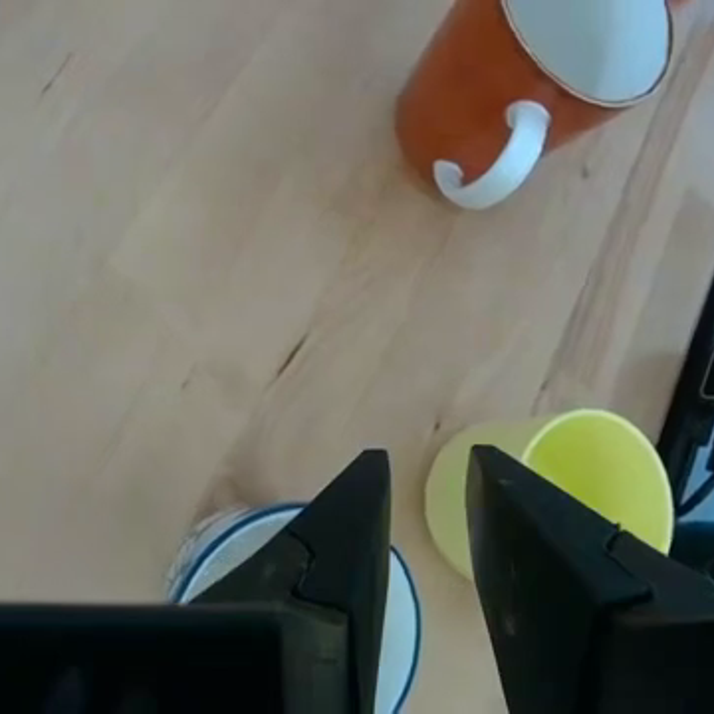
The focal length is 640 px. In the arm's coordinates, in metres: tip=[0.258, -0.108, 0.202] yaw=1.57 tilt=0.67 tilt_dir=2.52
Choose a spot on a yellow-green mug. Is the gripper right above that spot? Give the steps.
Yellow-green mug: pixel (582, 447)
Where the gripper would land: (185, 481)
Offset right in the picture ≈ 0.164 m
Offset up in the picture ≈ 0.015 m
Picture right, in the arm's axes = (cos(yaw), sin(yaw)) = (cos(1.57), sin(1.57)) = (0.001, 1.000)
Picture up, in the arm's axes = (-sin(yaw), cos(yaw)) = (-1.000, 0.001)
Move = offset right · picture right + offset up · picture up = 0.164 · (0.001, 1.000) + 0.015 · (-1.000, 0.001) = (-0.015, 0.164) m
Target = tip + move = (0.258, -0.108) + (-0.015, 0.164) = (0.243, 0.056) m
Distance to move = √((-0.015)² + 0.164²) = 0.165 m
Lined up (within 0.02 m)? 0.165 ≥ 0.02, so no
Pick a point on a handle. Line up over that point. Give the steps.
Handle: pixel (498, 181)
Where the gripper would land: (185, 481)
Offset right in the picture ≈ 0.109 m
Offset up in the picture ≈ 0.127 m
Picture right, in the arm's axes = (cos(yaw), sin(yaw)) = (cos(1.57), sin(1.57)) = (0.001, 1.000)
Picture up, in the arm's axes = (-sin(yaw), cos(yaw)) = (-1.000, 0.001)
Move = offset right · picture right + offset up · picture up = 0.109 · (0.001, 1.000) + 0.127 · (-1.000, 0.001) = (-0.127, 0.109) m
Target = tip + move = (0.258, -0.108) + (-0.127, 0.109) = (0.131, 0.001) m
Distance to move = √((-0.127)² + 0.109²) = 0.167 m
Lined up already (within 0.02 m)? 0.167 ≥ 0.02, so no
